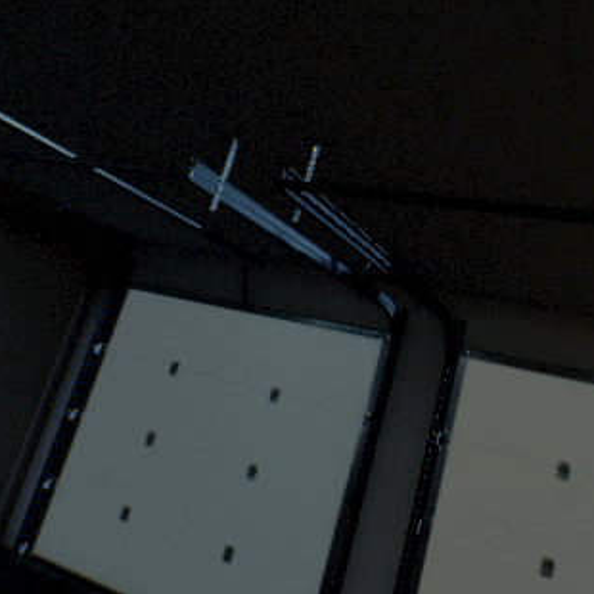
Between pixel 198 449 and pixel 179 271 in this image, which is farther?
pixel 179 271

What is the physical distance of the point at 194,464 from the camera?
15.1 feet

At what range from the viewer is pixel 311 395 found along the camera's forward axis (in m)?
4.30

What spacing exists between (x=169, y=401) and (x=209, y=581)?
1.25 m

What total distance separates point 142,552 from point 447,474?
2.22m

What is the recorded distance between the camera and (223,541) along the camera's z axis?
4344 millimetres

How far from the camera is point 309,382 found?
433 cm

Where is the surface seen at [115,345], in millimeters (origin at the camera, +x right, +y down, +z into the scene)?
(-1367, 359, 5235)

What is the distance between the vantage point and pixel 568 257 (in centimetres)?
258

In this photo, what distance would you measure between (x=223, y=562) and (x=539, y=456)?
2173mm

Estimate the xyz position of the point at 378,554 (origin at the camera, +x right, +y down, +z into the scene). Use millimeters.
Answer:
(524, 1550, 3838)

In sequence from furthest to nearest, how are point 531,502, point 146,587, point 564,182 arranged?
point 146,587, point 531,502, point 564,182

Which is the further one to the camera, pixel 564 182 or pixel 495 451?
pixel 495 451

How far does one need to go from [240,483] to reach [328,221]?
2.63m

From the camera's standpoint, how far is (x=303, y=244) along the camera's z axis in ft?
9.38

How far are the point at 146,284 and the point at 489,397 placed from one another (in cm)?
292

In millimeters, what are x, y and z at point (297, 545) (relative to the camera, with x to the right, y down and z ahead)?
(46, 1548, 4082)

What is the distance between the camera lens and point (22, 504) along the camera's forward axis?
528cm

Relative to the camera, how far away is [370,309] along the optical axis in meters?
4.26

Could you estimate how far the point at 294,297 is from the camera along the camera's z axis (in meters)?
4.59

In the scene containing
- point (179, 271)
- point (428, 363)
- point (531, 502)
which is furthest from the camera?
point (179, 271)

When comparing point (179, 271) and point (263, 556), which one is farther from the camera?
point (179, 271)

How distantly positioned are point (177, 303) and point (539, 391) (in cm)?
284
